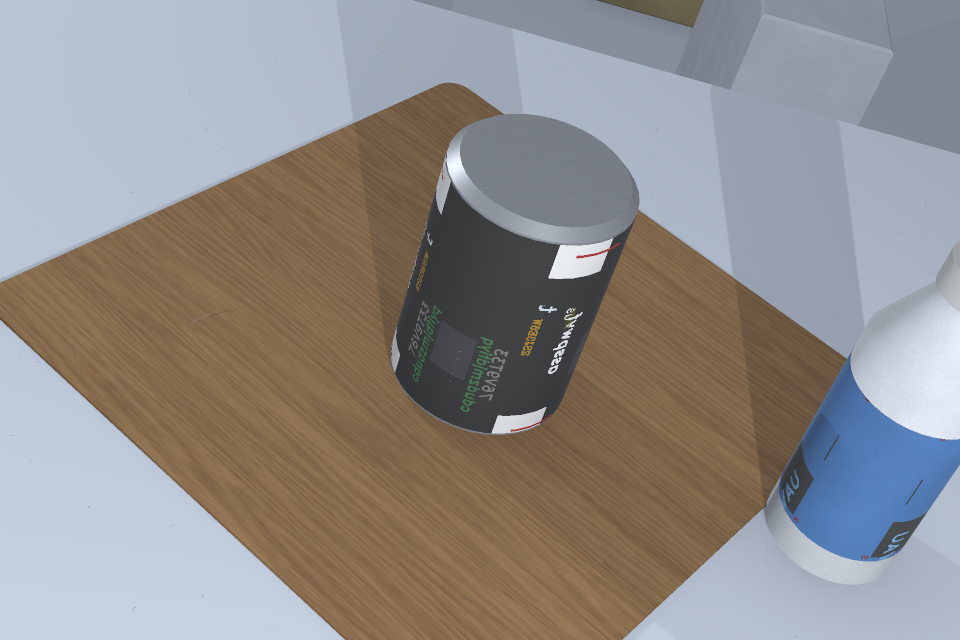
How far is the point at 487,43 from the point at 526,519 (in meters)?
0.332

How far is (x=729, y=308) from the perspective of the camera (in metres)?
0.706

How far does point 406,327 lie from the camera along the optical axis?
60.0cm

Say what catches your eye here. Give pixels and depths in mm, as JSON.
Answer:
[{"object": "can", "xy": [511, 271], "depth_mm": 547}]

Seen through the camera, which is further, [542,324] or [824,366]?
[824,366]

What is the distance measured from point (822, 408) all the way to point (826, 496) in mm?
33

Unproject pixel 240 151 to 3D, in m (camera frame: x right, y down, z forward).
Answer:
(-0.111, -0.078, 0.705)

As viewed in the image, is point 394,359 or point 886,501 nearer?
point 886,501

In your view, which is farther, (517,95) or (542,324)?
(517,95)

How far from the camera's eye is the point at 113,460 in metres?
0.557

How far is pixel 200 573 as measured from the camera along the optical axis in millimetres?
530

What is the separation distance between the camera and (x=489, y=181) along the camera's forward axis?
54.7 cm

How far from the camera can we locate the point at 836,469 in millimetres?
568

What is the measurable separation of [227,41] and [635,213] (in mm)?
295

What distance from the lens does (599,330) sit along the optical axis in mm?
673

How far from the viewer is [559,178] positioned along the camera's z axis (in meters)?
0.558

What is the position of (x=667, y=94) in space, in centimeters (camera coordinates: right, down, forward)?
(10.2, -12.3, 83.2)

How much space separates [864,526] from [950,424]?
0.196ft
